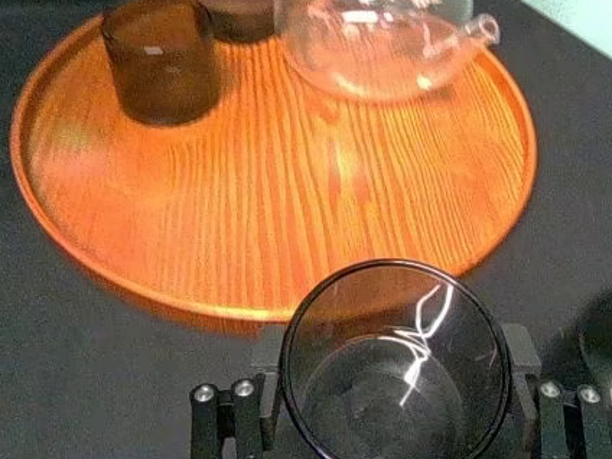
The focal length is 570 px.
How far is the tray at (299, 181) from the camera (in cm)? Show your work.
Real size: about 29.6 cm
Edges: (10, 155), (525, 202)
Size in the image = sqrt((525 - 10)^2 + (202 - 155)^2) = 517 px
Depth = focal length * real size / size in the image = 570 * 29.6 / 517 = 32.6 cm
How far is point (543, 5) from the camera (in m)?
0.546
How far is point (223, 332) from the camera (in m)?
0.273
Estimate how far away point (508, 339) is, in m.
0.173
